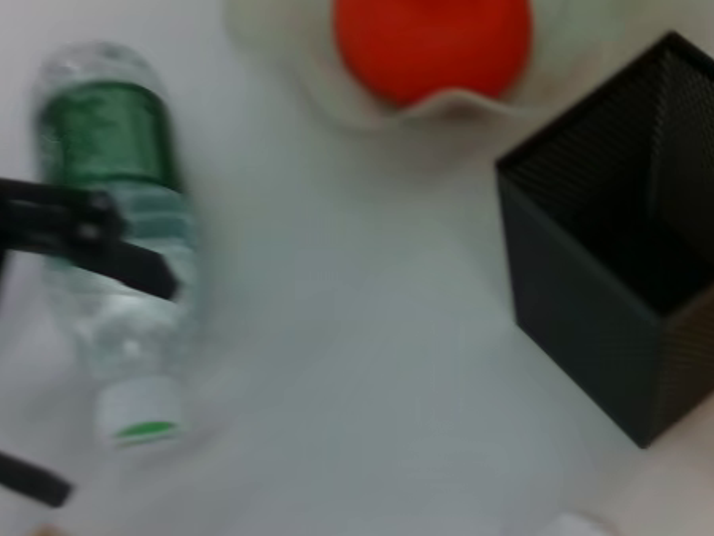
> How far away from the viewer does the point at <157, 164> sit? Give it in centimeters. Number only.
39.5
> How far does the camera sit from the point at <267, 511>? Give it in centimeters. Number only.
35.8
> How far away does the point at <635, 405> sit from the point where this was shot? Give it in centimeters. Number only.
31.2
